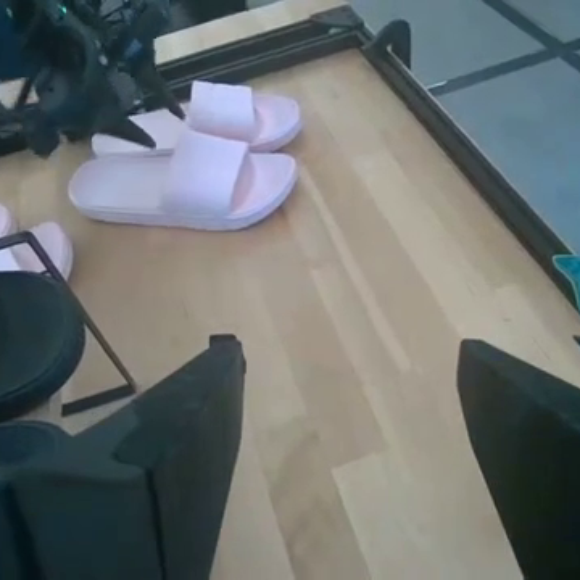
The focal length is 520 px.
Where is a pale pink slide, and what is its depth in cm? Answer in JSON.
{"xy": [213, 187], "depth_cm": 52.7}
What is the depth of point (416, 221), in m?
0.520
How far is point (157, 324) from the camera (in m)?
0.489
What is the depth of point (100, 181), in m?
0.597
